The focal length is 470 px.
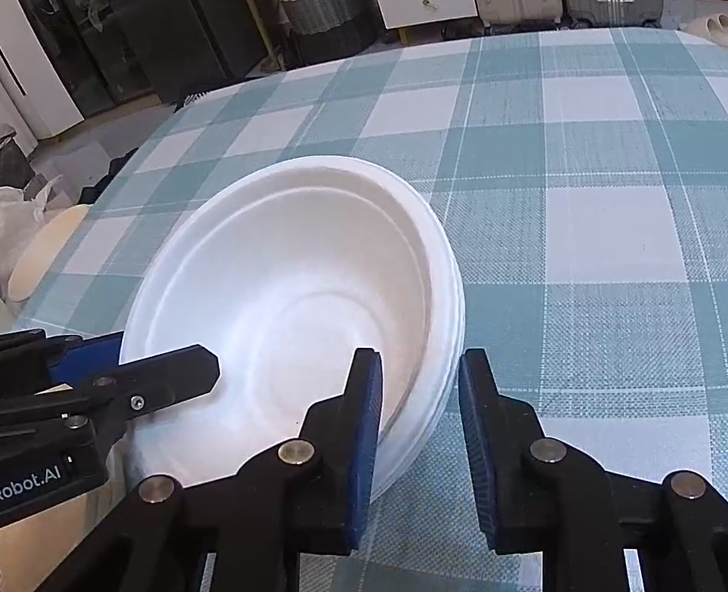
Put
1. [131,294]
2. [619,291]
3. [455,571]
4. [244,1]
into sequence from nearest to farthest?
[455,571], [619,291], [131,294], [244,1]

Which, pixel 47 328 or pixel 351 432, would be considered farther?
pixel 47 328

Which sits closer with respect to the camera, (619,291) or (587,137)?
(619,291)

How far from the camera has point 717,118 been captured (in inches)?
10.54

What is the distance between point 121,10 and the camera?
1856 mm

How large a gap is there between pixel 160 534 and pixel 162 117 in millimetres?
2613

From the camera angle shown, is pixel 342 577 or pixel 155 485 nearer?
pixel 155 485

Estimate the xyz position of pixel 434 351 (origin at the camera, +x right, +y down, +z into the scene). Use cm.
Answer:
(1.9, 1.5, 12.4)

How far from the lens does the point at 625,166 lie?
0.890 feet

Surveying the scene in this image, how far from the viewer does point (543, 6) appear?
1357 mm

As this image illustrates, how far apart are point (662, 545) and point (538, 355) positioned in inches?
6.47

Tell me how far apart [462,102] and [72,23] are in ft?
9.826

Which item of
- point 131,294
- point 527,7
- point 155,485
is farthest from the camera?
point 527,7

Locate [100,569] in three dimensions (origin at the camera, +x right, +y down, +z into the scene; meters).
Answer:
(-0.042, 0.043, 0.054)

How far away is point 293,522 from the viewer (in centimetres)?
6.9

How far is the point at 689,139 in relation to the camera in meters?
0.265

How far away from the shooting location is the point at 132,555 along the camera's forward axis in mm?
56

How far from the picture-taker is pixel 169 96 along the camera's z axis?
7.456ft

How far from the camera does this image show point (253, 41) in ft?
6.732

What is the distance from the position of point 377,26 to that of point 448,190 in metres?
1.859

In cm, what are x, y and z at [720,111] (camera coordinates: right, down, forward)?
(28.8, -14.5, 27.1)

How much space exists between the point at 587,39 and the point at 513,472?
0.493 meters

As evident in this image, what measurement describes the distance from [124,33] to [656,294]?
271.8cm
